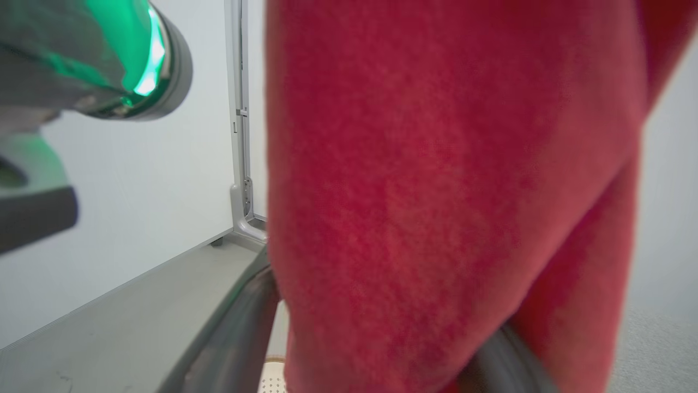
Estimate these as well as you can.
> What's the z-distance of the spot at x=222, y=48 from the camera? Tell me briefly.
Measured from the camera, the spot at x=222, y=48 is 77.4 centimeters away.
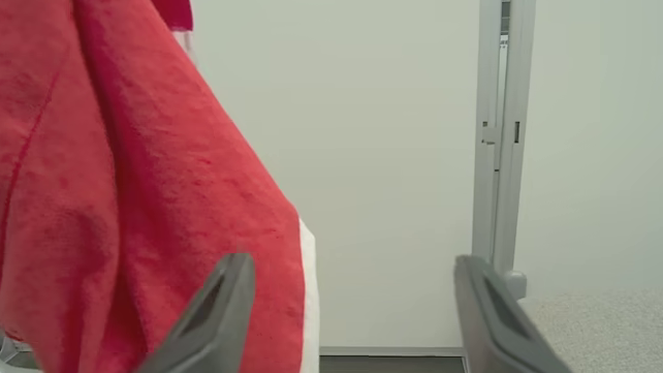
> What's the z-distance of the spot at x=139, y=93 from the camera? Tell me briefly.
Measured from the camera, the spot at x=139, y=93 is 14.7 centimeters away.
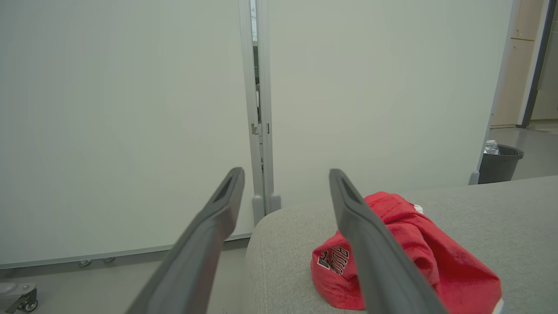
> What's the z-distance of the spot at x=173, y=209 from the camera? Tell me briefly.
Measured from the camera, the spot at x=173, y=209 is 74.3 centimeters away.
